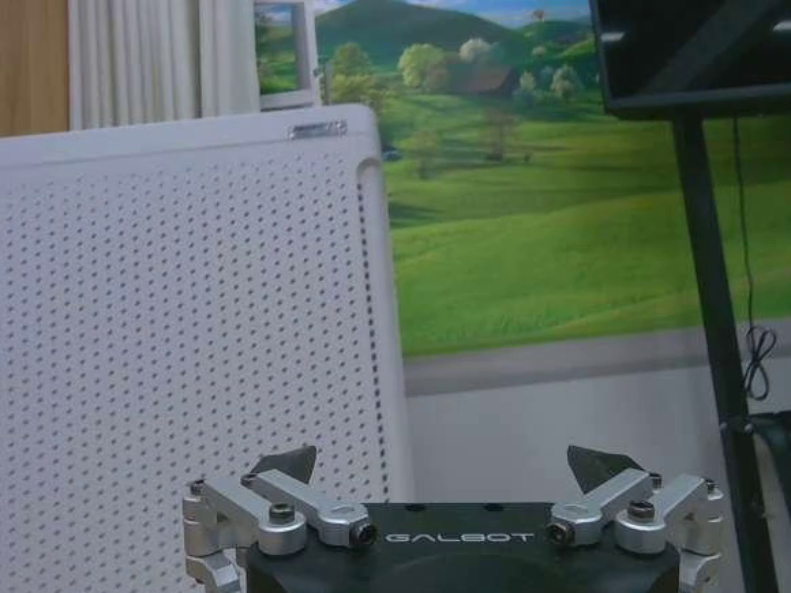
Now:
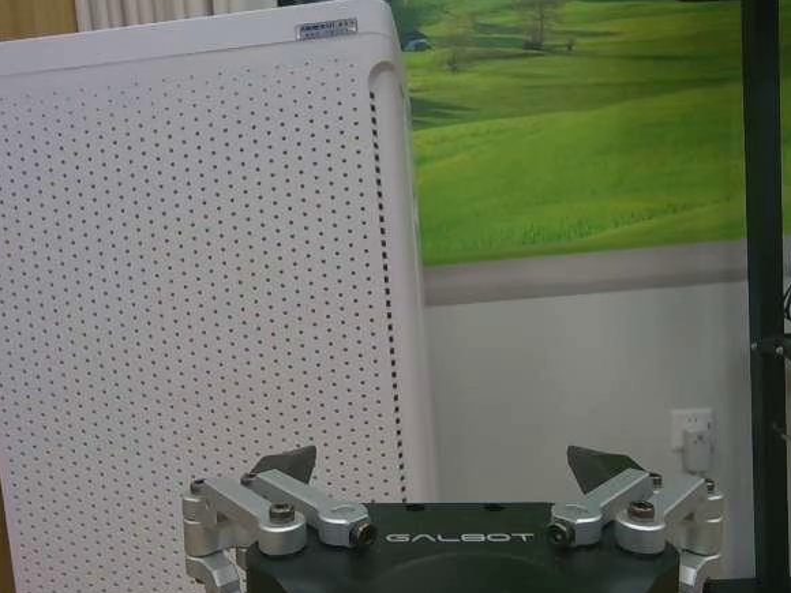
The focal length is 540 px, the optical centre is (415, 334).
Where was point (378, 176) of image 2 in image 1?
[365, 259]
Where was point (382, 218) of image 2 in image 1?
[369, 298]
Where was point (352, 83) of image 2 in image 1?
[341, 176]
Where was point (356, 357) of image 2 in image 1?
[343, 436]
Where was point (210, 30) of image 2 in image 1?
[203, 130]
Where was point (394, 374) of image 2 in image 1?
[382, 452]
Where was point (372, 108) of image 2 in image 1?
[360, 198]
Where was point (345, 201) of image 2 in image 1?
[334, 282]
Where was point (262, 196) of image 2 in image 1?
[252, 278]
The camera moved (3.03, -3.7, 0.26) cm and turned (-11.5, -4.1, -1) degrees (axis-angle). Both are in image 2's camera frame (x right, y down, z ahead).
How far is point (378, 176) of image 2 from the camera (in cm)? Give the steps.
Match in image 1: (365, 259)
Lens distortion: small
Corrected for the turn = (365, 259) rotated by (11.5, 4.1, 1) degrees = (405, 144)
Shift in y = 144 - 176 = -32 px
Pixels from centre = 144 - 334 = -190 px
Depth = (focal length * move down - pixels from centre * move ahead) / shift = (540 * (-3.7) - (-190) * 0.26) / (-32) = (-1998 - (-49.4)) / (-32) = -1948.6 / (-32) = 60.9 cm
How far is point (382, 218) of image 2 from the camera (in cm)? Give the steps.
Match in image 1: (369, 298)
Lens distortion: small
Corrected for the turn = (369, 298) rotated by (11.5, 4.1, 1) degrees = (409, 186)
Shift in y = 186 - 218 = -32 px
Pixels from centre = 186 - 334 = -148 px
Depth = (focal length * move down - pixels from centre * move ahead) / shift = (540 * (-3.7) - (-148) * 0.26) / (-32) = (-1998 - (-38.48)) / (-32) = -1959.52 / (-32) = 61.2 cm
